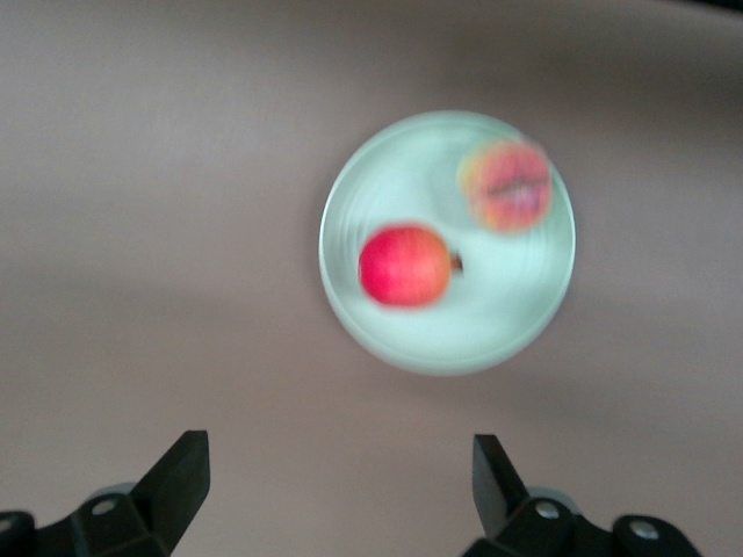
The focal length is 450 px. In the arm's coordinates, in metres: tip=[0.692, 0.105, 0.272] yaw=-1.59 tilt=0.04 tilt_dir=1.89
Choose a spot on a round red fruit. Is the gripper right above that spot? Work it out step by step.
Round red fruit: at (403, 265)
Where the gripper would land: (371, 306)
Error right in the picture ≈ 0.028 m
Error up in the picture ≈ 0.045 m
Picture right, in the arm's axes = (cos(yaw), sin(yaw)) = (cos(-1.59), sin(-1.59)) = (-0.019, -1.000)
Picture up, in the arm's axes = (-sin(yaw), cos(yaw)) = (1.000, -0.019)
Move = error right · picture right + error up · picture up = 0.028 · (-0.019, -1.000) + 0.045 · (1.000, -0.019) = (0.044, -0.029) m
Goal = tip + move = (0.692, 0.105) + (0.044, -0.029) = (0.736, 0.076) m
Distance to move = √(0.044² + (-0.029)²) = 0.053 m
Lined up (within 0.02 m)? 0.053 ≥ 0.02, so no
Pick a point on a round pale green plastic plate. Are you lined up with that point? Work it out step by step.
Round pale green plastic plate: at (383, 331)
Where the gripper would land: (371, 306)
Error right in the picture ≈ 0.010 m
Error up in the picture ≈ -0.024 m
Picture right, in the arm's axes = (cos(yaw), sin(yaw)) = (cos(-1.59), sin(-1.59)) = (-0.019, -1.000)
Picture up, in the arm's axes = (-sin(yaw), cos(yaw)) = (1.000, -0.019)
Move = error right · picture right + error up · picture up = 0.010 · (-0.019, -1.000) + (-0.024) · (1.000, -0.019) = (-0.024, -0.010) m
Goal = tip + move = (0.692, 0.105) + (-0.024, -0.010) = (0.668, 0.095) m
Distance to move = √((-0.024)² + (-0.010)²) = 0.026 m
Lined up (within 0.02 m)? 0.026 ≥ 0.02, so no
